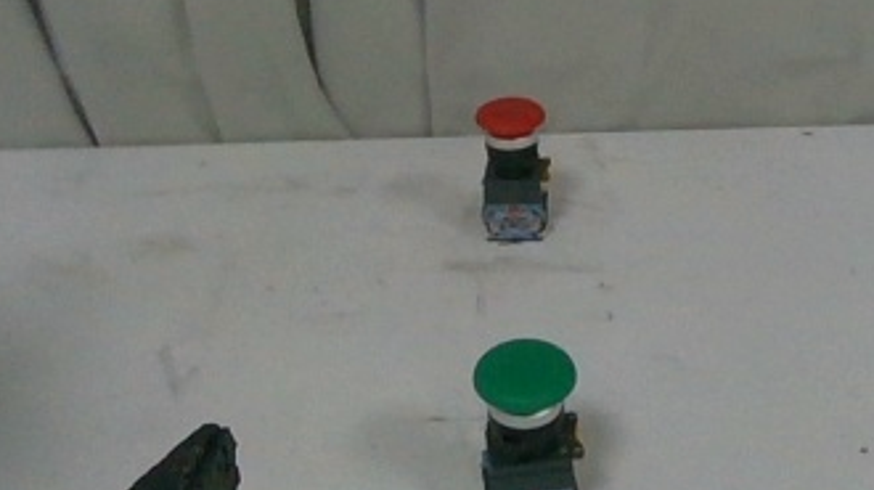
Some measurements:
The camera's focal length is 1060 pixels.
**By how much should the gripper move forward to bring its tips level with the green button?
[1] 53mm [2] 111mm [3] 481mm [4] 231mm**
4

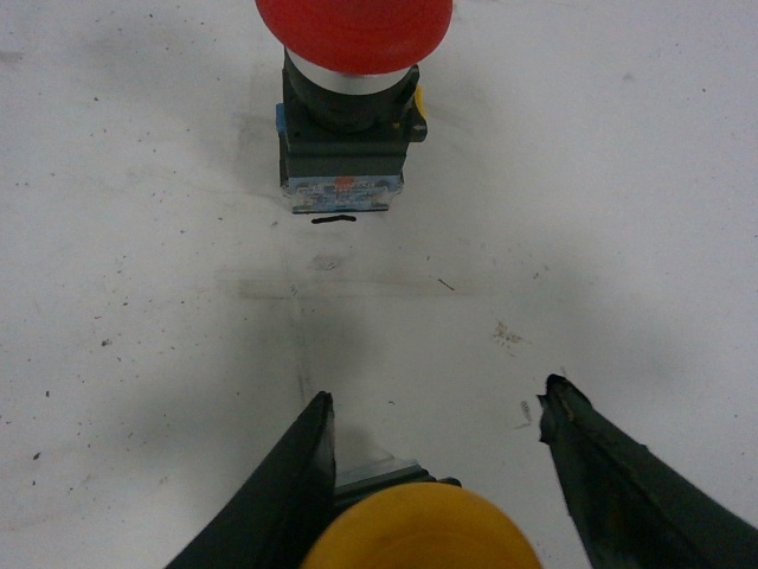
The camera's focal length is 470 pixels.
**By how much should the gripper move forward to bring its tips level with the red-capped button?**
25mm.

